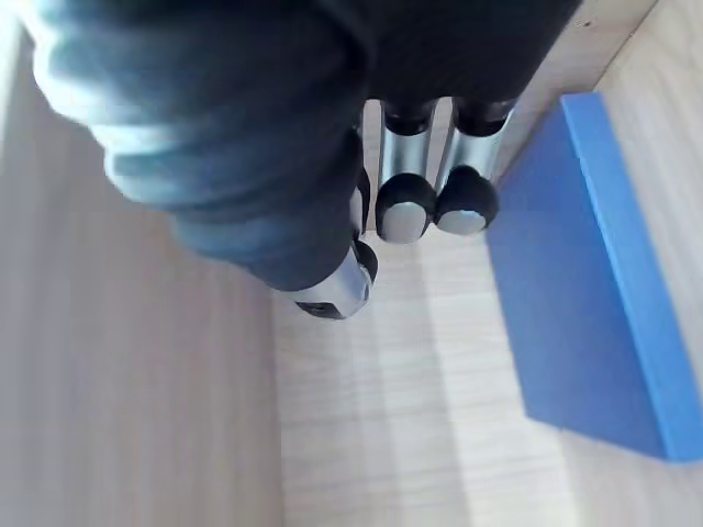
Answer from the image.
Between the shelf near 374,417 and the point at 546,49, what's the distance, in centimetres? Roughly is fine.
about 41 cm
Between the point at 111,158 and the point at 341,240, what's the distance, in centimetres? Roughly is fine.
about 5 cm
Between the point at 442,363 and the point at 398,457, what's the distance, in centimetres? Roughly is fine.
about 13 cm
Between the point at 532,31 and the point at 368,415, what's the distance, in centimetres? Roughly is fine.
about 41 cm
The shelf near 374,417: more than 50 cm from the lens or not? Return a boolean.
false
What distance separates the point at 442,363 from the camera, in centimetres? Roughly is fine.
about 43 cm
